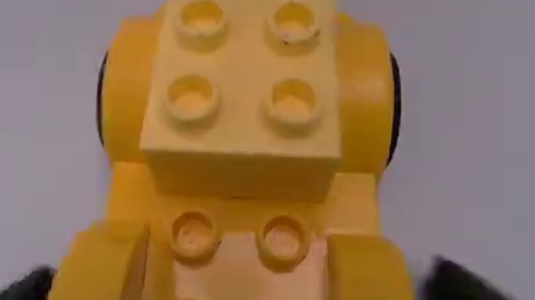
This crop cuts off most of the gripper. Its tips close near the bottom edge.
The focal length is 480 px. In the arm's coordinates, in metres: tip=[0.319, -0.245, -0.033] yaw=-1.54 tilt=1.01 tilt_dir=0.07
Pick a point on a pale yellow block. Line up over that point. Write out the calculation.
Pale yellow block: at (240, 79)
Where the gripper would land: (246, 291)
Error right in the image: about 0.002 m
Error up in the image: about 0.029 m
Image right, in the arm's axes = (cos(yaw), sin(yaw)) = (cos(-1.54), sin(-1.54)) = (0.031, -1.000)
Image up, in the arm's axes = (-sin(yaw), cos(yaw)) = (1.000, 0.031)
Move = error right * image right + error up * image up = 0.002 * (0.031, -1.000) + 0.029 * (1.000, 0.031) = (0.029, -0.001) m
New position = tip + move = (0.319, -0.245) + (0.029, -0.001) = (0.348, -0.246) m
Length of the move = sqrt(0.029^2 + (-0.001)^2) = 0.029 m
Lined up already (within 0.02 m)? 0.029 >= 0.02, so no
